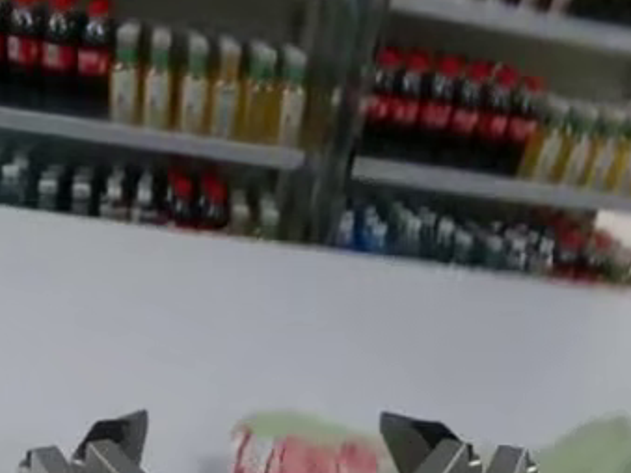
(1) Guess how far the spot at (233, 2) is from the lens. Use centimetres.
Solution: 156.6 cm
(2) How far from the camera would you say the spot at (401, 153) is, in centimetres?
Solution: 147.3 cm
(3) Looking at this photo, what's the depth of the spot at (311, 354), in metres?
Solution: 0.401 m
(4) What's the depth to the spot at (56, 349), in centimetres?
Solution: 33.5 cm
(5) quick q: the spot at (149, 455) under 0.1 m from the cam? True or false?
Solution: false
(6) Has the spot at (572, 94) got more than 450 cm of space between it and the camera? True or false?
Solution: false
